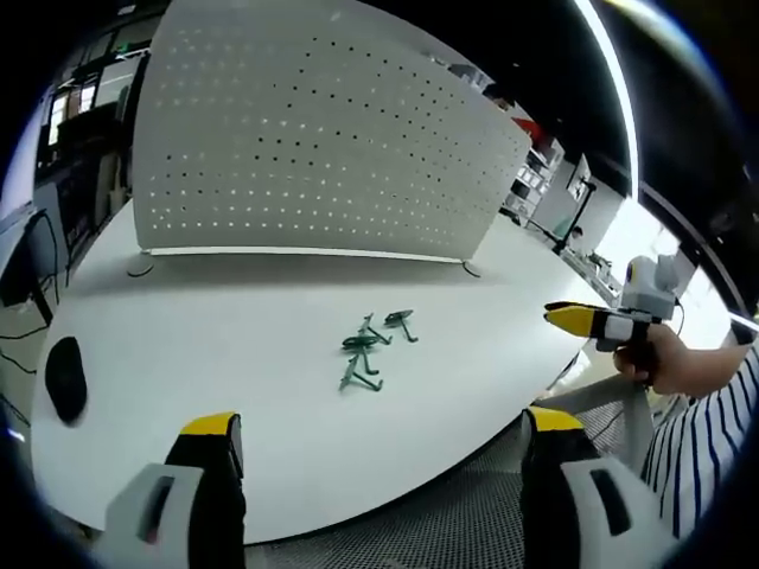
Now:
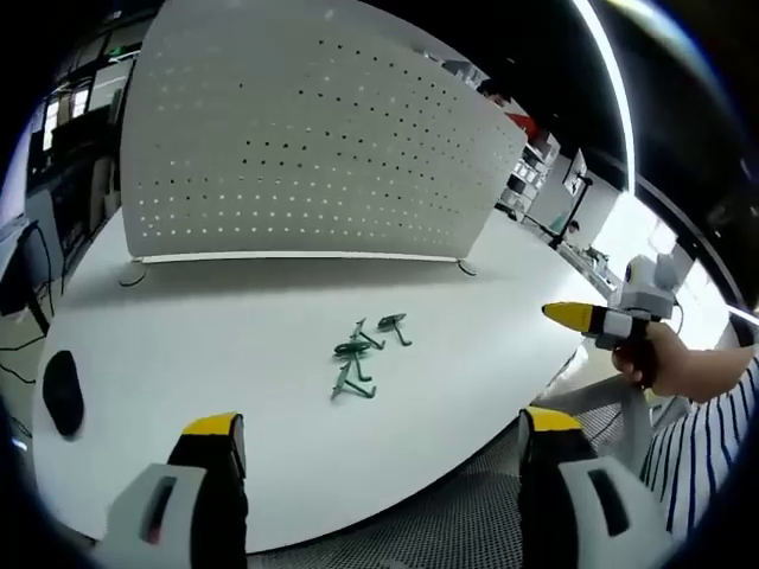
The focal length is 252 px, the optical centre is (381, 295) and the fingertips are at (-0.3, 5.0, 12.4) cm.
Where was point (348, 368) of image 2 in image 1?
[356, 361]
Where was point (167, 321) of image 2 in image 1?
[176, 313]
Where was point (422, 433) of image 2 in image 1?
[427, 428]
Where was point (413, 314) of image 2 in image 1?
[420, 311]
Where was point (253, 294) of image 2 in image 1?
[263, 288]
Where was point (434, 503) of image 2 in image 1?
[435, 499]
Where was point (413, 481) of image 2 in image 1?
[416, 476]
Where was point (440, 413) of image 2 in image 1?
[445, 408]
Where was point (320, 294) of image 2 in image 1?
[328, 290]
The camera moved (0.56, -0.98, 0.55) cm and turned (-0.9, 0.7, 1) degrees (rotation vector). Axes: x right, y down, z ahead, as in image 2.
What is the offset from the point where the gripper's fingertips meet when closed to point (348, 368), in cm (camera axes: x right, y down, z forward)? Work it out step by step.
Match in image 1: (356, 361)
Lens distortion: small
With the camera's turn undone = (356, 361) rotated by (0.9, -0.7, -1) degrees = (354, 357)
Parallax in y = 357 − 368 = -11 px
Pixels from centre = 357 − 295 = 62 px
Depth = (focal length × move down − pixels from centre × move ahead) ÷ parallax = (252 × (-0.98) − 62 × 0.55) ÷ (-11) = (-246.96 − 34.1) ÷ (-11) = -281.06 ÷ (-11) = 25.6 cm
Right of the camera ≈ -3.5 cm
Down from the camera ≈ 7.6 cm
From the fingertips = (right, down, depth) − fingertips = (-3.5, 7.6, 25.6) − (-0.3, 5.0, 12.4) = (-3.2, 2.6, 13.2) cm
Between the fingers? no
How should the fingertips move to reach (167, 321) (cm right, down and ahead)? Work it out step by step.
Match in image 1: (176, 313)
Lens distortion: too large to triangulate
Depth ≈ 21.7 cm
Right of the camera ≈ -25.4 cm
Down from the camera ≈ 3.1 cm
From the fingertips = (right, down, depth) − fingertips = (-25.4, 3.1, 21.7) − (-0.3, 5.0, 12.4) = (-25.1, -1.9, 9.3) cm
Between the fingers? no
